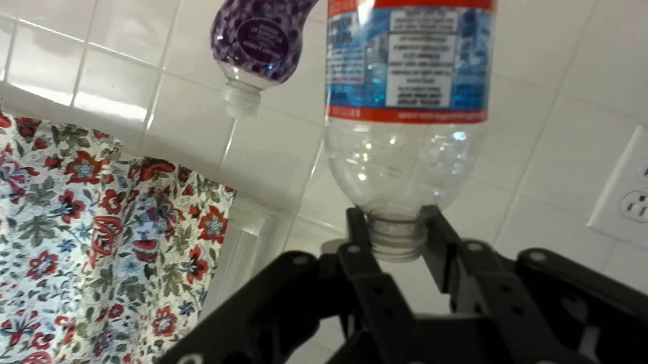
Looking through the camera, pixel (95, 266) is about 0.395 metres away.
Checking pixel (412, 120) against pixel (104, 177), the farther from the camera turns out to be pixel (104, 177).
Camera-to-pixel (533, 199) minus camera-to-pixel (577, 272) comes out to 0.280 metres.
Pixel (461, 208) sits 0.406 metres from the camera.
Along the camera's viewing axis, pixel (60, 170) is 0.426 metres out.
